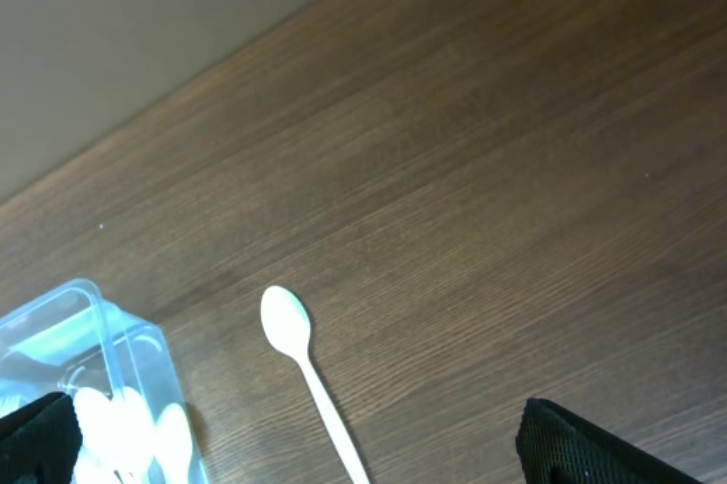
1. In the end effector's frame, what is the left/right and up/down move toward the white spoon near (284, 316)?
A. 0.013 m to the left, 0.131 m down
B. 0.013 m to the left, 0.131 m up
A
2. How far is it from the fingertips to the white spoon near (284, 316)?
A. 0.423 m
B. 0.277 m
B
